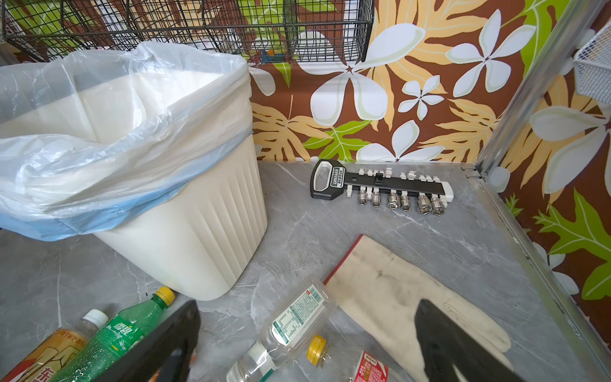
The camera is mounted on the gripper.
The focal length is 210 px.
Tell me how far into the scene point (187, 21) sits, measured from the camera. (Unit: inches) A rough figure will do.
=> It's 17 in away.
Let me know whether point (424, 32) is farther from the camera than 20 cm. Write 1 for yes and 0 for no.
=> 1
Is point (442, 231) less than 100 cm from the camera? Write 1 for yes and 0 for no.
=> 1
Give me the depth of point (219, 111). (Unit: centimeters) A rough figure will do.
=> 22 cm.
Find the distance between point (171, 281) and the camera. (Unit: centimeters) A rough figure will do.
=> I'd say 31 cm.
